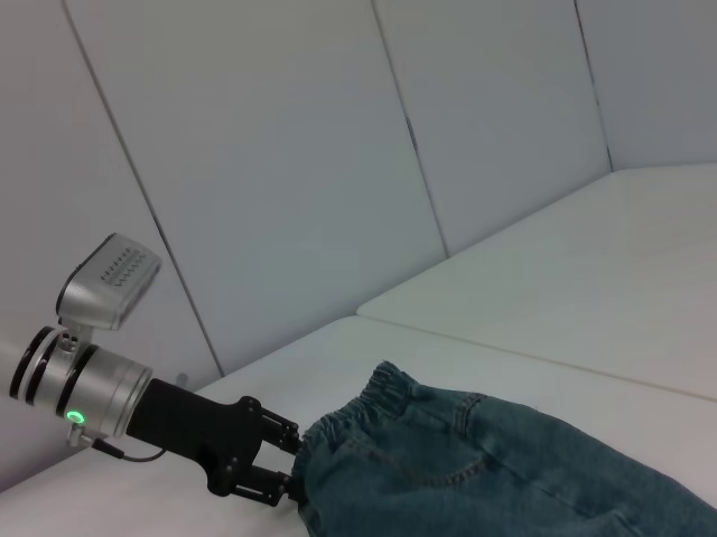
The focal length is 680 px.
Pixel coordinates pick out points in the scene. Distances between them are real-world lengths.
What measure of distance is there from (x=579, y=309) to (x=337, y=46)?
46.7 centimetres

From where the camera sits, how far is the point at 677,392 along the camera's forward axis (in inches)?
20.11

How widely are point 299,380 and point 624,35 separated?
0.73 meters

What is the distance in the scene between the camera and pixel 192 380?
2.826 feet

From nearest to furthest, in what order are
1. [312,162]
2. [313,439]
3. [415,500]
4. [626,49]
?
[415,500] < [313,439] < [312,162] < [626,49]

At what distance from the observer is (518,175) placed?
3.536ft

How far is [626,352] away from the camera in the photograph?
0.59 meters

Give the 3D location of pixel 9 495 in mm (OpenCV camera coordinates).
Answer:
(-383, 242, 737)

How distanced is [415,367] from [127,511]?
302 millimetres

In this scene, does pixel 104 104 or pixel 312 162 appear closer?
pixel 104 104

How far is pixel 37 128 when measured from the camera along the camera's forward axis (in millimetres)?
742

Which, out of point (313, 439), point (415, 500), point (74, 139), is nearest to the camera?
point (415, 500)

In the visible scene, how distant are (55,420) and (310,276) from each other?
0.35 m

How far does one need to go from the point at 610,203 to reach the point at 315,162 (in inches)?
17.98

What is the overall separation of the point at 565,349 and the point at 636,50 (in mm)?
628

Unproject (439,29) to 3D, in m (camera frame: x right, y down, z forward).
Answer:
(0.106, -0.344, 0.974)

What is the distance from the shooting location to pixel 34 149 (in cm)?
74.4

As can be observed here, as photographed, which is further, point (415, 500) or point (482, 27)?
point (482, 27)

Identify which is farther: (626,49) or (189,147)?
(626,49)

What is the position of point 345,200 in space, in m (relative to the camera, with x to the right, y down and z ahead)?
(-0.027, -0.096, 0.934)

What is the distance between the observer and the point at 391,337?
2.655 feet

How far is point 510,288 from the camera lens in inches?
32.82

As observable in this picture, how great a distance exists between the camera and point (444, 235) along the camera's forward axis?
1024 millimetres
